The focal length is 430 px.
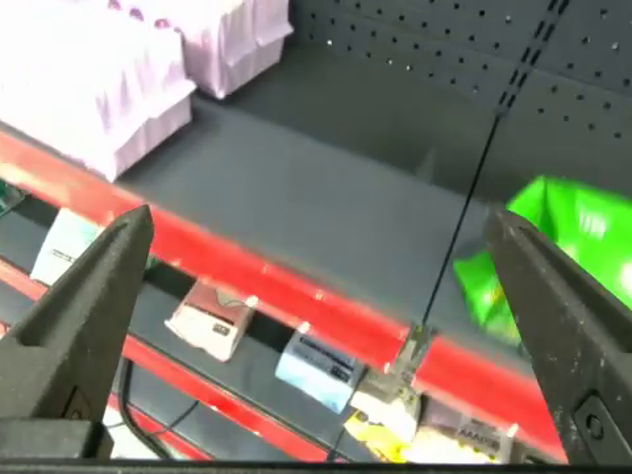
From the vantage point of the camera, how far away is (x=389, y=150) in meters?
0.42

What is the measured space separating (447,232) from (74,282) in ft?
1.02

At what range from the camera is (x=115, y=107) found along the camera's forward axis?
0.989 feet

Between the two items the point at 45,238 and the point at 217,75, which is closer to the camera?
the point at 217,75

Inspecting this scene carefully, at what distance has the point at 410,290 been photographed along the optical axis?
320 mm

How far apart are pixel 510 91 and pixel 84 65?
0.40 m

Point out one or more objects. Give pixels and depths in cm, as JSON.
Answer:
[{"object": "shelf", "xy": [298, 198], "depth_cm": 36.4}]

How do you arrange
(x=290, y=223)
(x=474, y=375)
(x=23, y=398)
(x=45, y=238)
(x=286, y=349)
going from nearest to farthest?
1. (x=23, y=398)
2. (x=474, y=375)
3. (x=290, y=223)
4. (x=286, y=349)
5. (x=45, y=238)

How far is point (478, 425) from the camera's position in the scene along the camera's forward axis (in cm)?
61.2

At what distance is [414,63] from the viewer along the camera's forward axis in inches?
18.95

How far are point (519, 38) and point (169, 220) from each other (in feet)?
1.20

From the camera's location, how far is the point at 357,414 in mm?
663

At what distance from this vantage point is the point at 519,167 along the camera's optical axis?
1.377 ft

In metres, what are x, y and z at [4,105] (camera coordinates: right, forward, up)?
(-0.266, 0.355, 0.112)

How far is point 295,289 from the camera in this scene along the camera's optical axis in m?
0.32

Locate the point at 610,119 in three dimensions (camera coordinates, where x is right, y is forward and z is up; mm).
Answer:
(282, 442, 113)

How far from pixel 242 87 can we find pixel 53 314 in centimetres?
40.3

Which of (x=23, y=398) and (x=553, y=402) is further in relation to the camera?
(x=553, y=402)
